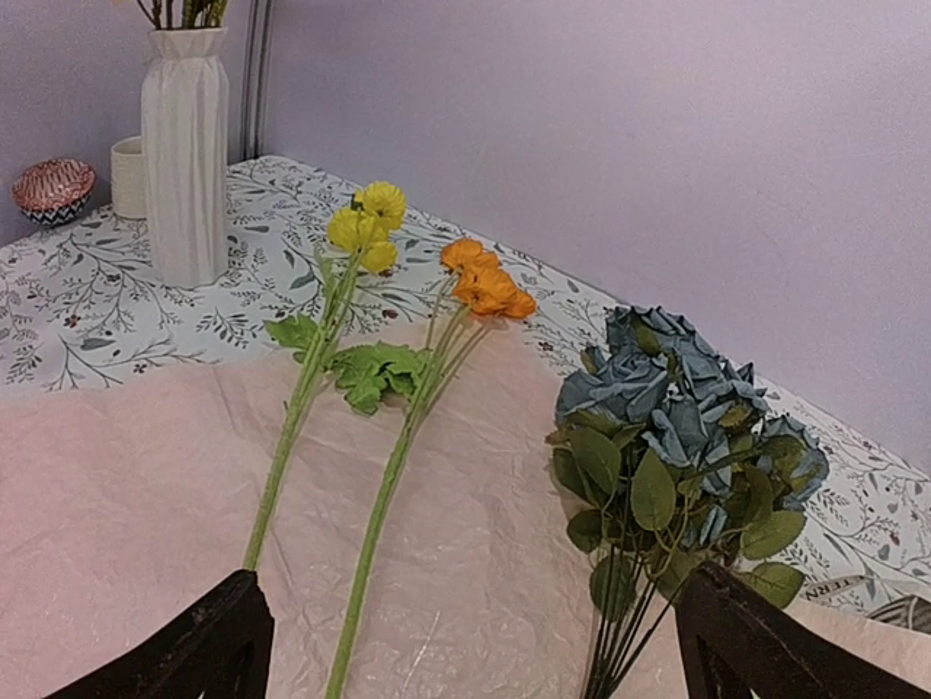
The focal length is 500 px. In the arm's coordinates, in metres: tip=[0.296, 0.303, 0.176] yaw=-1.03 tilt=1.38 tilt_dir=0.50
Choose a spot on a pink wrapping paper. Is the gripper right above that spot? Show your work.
Pink wrapping paper: pixel (131, 488)
Where the gripper would land: below the image
Offset right in the image ≈ -0.182 m
Offset up in the image ≈ 0.107 m
Image right, in the arm's axes = (cos(yaw), sin(yaw)) = (cos(-1.03), sin(-1.03)) = (0.515, -0.857)
Image up, in the arm's axes = (-sin(yaw), cos(yaw)) = (0.857, 0.515)
Move = offset right · image right + offset up · image up = -0.182 · (0.515, -0.857) + 0.107 · (0.857, 0.515) = (-0.002, 0.211) m
Goal = tip + move = (0.296, 0.303) + (-0.002, 0.211) = (0.294, 0.514) m
Length of the move = √((-0.002)² + 0.211²) = 0.211 m
Lined up (within 0.02 m)? 0.211 ≥ 0.02, so no
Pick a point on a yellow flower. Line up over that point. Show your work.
Yellow flower: pixel (383, 200)
Where the gripper would land: below the image
Offset right in the image ≈ -0.062 m
Offset up in the image ≈ 0.390 m
Image right, in the arm's axes = (cos(yaw), sin(yaw)) = (cos(-1.03), sin(-1.03)) = (0.515, -0.857)
Image up, in the arm's axes = (-sin(yaw), cos(yaw)) = (0.857, 0.515)
Move = offset right · image right + offset up · image up = -0.062 · (0.515, -0.857) + 0.390 · (0.857, 0.515) = (0.302, 0.254) m
Goal = tip + move = (0.296, 0.303) + (0.302, 0.254) = (0.598, 0.557) m
Length of the move = √(0.302² + 0.254²) = 0.395 m
Lined up before the move (within 0.02 m)? 0.395 ≥ 0.02, so no
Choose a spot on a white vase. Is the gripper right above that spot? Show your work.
White vase: pixel (185, 88)
Where the gripper would land: below the image
Offset right in the image ≈ -0.231 m
Offset up in the image ≈ 0.332 m
Image right, in the arm's axes = (cos(yaw), sin(yaw)) = (cos(-1.03), sin(-1.03)) = (0.515, -0.857)
Image up, in the arm's axes = (-sin(yaw), cos(yaw)) = (0.857, 0.515)
Move = offset right · image right + offset up · image up = -0.231 · (0.515, -0.857) + 0.332 · (0.857, 0.515) = (0.166, 0.369) m
Goal = tip + move = (0.296, 0.303) + (0.166, 0.369) = (0.462, 0.672) m
Length of the move = √(0.166² + 0.369²) = 0.405 m
Lined up (within 0.02 m)? 0.405 ≥ 0.02, so no
